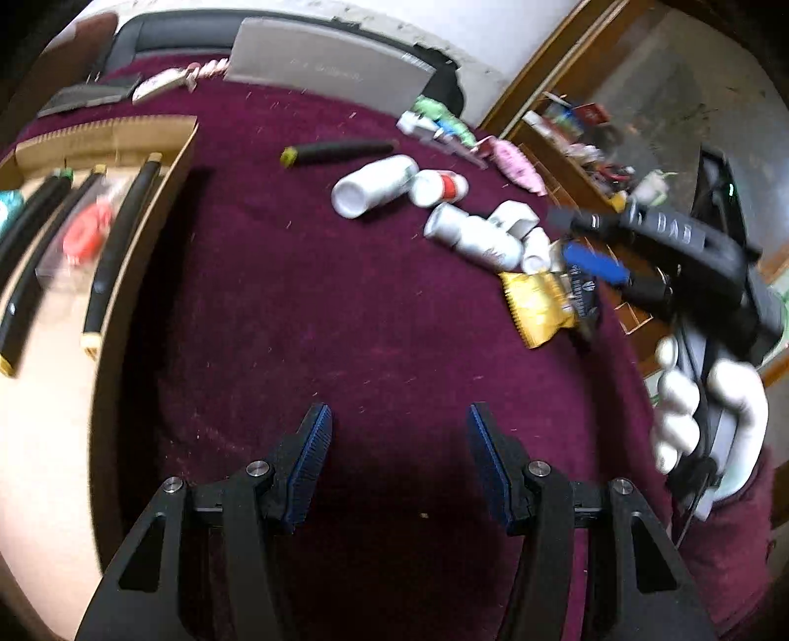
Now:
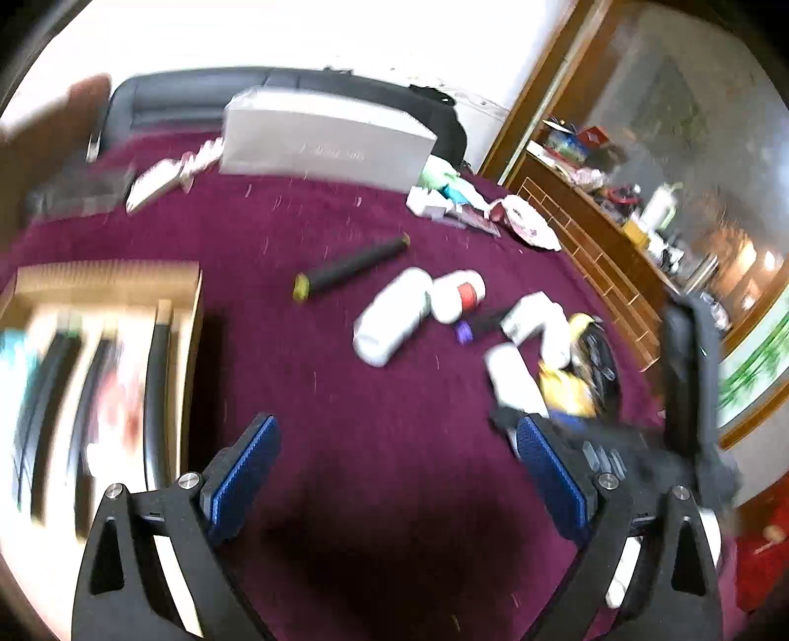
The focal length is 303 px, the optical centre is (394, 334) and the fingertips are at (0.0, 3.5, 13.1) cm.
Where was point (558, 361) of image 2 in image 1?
[537, 267]
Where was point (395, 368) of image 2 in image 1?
[369, 227]
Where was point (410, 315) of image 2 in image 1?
[393, 177]
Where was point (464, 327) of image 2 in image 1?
[442, 209]
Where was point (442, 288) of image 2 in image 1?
[425, 176]
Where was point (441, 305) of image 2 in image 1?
[420, 190]
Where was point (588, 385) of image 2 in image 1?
[566, 295]
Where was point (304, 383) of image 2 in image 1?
[278, 222]
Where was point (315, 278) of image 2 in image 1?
[303, 150]
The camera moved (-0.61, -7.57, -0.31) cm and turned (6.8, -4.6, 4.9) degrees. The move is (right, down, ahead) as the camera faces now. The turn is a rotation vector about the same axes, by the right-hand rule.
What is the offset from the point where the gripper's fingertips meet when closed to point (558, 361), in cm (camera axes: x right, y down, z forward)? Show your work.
Match in image 1: (537, 267)
Lens distortion: too large to triangulate
Depth ≈ 27.3 cm
Right of the camera ≈ 16.5 cm
Down from the camera ≈ 2.8 cm
Offset = (right, down, depth) − fingertips = (16.5, 2.8, 27.3) − (0.0, 3.5, 13.1) = (16.5, -0.7, 14.2) cm
If I closed now, would that point be between the fingertips? no
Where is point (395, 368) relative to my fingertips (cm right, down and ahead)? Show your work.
Match in image 1: (369, 227)
Lens distortion: small
Corrected for the turn = (369, 227) rotated by (-6.8, 4.6, -4.9) degrees = (387, 268)
Disparity in y = 268 − 368 = -100 px
Pixels from centre = 268 − 334 = -66 px
Depth = (focal length × move down − pixels from centre × move ahead) ÷ disparity = (303 × (-7.57) − (-66) × (-0.31)) ÷ (-100) = (-2293.71 − 20.46) ÷ (-100) = -2314.17 ÷ (-100) = 23.1 cm
Right of the camera = (x − centre x) × depth ÷ focal length = (395 − 394) × 23.1 ÷ 303 = 0.1 cm
Down from the camera = (y − centre y) × depth ÷ focal length = (368 − 334) × 23.1 ÷ 303 = 2.6 cm
Offset = (right, down, depth) − fingertips = (0.1, 2.6, 23.1) − (0.0, 3.5, 13.1) = (0.1, -0.9, 10.0) cm
If I closed now, would that point be between the fingertips? no
